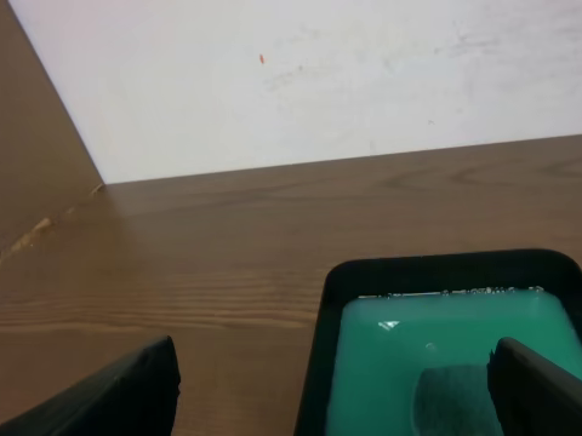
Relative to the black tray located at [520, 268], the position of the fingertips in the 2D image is lower.
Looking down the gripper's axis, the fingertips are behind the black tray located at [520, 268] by 190 mm.
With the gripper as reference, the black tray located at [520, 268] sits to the right.
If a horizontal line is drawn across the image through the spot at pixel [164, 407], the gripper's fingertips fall above it.
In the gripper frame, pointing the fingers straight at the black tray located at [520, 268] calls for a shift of 148 mm to the right and 99 mm down.
